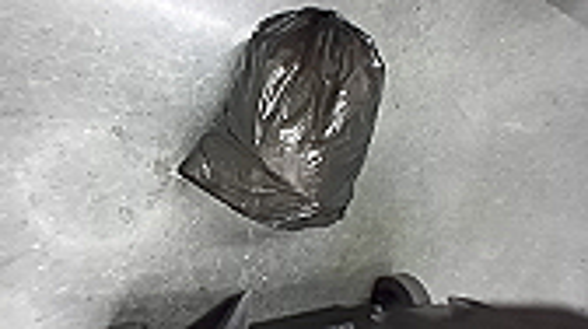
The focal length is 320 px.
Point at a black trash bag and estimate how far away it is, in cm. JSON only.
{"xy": [306, 113], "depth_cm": 42.1}
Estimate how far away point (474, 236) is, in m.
0.977
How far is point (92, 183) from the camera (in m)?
0.522
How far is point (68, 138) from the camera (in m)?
0.501
